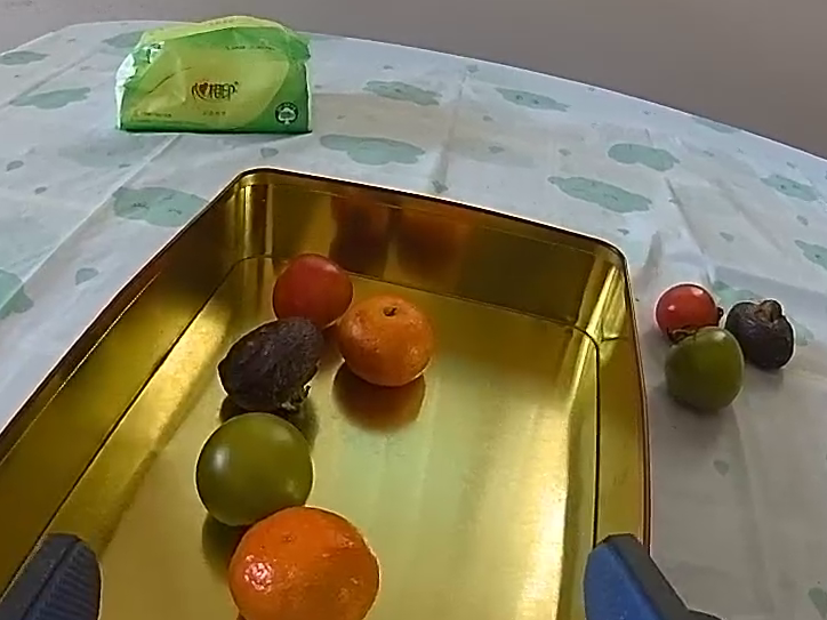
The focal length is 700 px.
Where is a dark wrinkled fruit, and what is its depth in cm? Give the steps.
Location: (267, 372)
Edge pixels: (233, 346), (310, 379)
Span in the image = √((310 - 233)² + (379 - 346)²) = 84 px
Real span ≈ 3.1 cm
Distance = focal length × real span / span in the image = 700 × 3.1 / 84 = 25.8 cm
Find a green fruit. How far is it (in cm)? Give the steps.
Location: (255, 470)
Edge pixels: (197, 488), (307, 444)
Span in the image = √((307 - 197)² + (488 - 444)²) = 118 px
Real span ≈ 3.6 cm
Distance = focal length × real span / span in the image = 700 × 3.6 / 118 = 21.4 cm
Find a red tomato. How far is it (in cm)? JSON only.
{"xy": [312, 290], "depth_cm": 28.6}
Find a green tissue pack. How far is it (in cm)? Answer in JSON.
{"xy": [235, 73], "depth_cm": 44.3}
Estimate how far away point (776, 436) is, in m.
0.271
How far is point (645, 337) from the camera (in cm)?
32.1
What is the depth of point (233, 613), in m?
0.197
